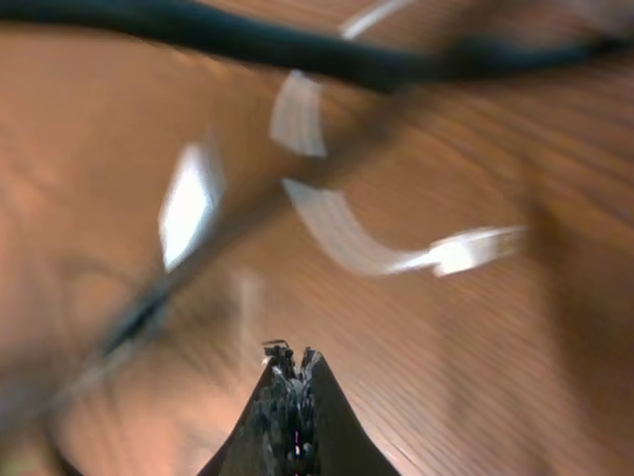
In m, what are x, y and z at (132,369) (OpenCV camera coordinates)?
(-0.128, 0.092, 0.290)

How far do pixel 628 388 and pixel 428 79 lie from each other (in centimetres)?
20.1

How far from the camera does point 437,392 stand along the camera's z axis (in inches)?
8.25

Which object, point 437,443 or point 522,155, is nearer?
point 437,443

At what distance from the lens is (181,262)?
12.23 inches

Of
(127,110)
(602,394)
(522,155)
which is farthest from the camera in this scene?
(127,110)

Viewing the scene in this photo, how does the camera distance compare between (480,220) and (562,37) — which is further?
(562,37)

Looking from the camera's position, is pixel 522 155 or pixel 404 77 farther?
pixel 404 77

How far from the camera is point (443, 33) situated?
11.68 inches

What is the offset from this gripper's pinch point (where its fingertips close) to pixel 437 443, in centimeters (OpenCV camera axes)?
(6.2, 6.0, 10.6)

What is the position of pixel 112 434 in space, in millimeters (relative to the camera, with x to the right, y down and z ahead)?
(-136, 130, 275)

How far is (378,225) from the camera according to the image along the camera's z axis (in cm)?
25.8

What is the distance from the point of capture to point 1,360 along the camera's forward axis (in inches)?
13.85

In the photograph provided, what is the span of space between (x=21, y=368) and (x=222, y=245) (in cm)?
20.8

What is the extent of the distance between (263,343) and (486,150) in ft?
0.562

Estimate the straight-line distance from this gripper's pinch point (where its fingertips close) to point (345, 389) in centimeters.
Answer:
14.2

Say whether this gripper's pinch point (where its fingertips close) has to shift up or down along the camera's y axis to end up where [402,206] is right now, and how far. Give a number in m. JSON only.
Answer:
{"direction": "up", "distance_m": 0.053}

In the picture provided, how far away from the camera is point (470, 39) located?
285mm

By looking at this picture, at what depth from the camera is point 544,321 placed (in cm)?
20.4

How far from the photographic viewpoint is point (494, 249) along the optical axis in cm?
22.6

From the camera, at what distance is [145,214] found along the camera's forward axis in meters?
0.348

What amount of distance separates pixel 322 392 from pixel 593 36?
10.71 inches

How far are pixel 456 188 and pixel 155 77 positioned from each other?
13.07 inches

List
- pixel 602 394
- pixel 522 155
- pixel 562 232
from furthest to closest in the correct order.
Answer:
1. pixel 522 155
2. pixel 562 232
3. pixel 602 394

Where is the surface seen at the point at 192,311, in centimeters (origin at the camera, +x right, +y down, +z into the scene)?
(-8.6, 5.0, 28.9)

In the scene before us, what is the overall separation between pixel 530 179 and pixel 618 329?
3.28 inches

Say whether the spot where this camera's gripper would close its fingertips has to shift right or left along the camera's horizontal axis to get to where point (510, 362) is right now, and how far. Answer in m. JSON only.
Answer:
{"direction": "right", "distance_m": 0.095}
